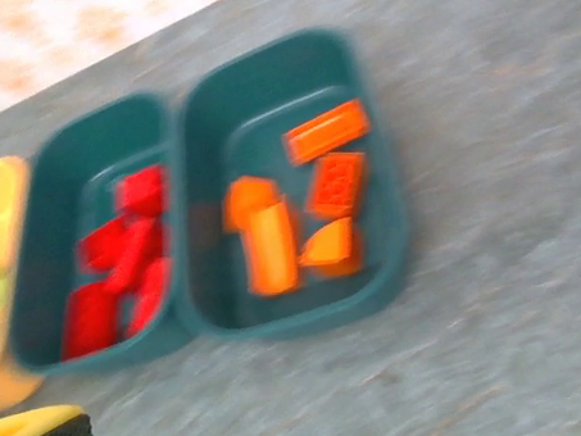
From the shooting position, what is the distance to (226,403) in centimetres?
37.1

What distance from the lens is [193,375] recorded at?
393 millimetres

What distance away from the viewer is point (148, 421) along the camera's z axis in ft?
1.290

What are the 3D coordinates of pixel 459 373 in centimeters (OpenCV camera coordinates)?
(10.8, 10.0, 30.8)

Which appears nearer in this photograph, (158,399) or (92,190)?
(158,399)

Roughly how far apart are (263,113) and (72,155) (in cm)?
19.6

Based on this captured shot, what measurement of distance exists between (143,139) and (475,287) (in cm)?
34.9

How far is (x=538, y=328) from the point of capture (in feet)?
0.980

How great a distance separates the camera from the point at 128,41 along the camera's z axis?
2.084ft

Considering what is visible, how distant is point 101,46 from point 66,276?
305 millimetres

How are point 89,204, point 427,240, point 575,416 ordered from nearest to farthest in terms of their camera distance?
point 575,416
point 427,240
point 89,204

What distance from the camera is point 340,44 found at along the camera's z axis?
15.52 inches

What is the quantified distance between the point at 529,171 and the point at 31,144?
553 millimetres

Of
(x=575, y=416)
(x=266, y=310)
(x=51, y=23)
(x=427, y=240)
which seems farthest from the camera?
(x=51, y=23)

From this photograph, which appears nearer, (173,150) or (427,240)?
(427,240)

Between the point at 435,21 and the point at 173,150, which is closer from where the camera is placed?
the point at 173,150

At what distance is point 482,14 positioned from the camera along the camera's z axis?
1.381 ft

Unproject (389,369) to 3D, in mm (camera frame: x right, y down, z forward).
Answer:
(66, 102, 329)

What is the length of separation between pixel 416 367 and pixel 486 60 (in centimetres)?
25.2

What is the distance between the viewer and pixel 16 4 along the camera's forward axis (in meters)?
0.584

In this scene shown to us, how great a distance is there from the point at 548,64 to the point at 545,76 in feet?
0.037

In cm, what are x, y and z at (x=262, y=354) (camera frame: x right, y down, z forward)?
(-2.1, 10.2, 37.5)

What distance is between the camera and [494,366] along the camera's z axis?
0.987 ft
